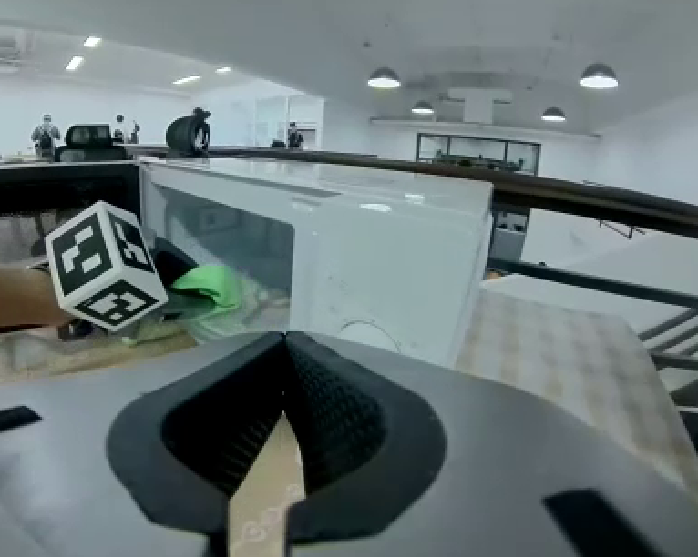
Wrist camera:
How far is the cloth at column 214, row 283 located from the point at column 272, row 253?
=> 11.1 inches
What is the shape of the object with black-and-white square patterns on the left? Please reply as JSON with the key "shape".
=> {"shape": "cube"}
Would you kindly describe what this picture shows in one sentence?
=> A gripper faces an open, white, microwave-like appliance in a bright indoor room, with a black-and-white patterned marker and something bright green near its opening, and people and hanging lamps in the background.
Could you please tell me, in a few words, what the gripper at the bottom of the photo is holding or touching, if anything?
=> A flat, tan strip-like object
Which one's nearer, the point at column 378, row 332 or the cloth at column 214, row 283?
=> the point at column 378, row 332
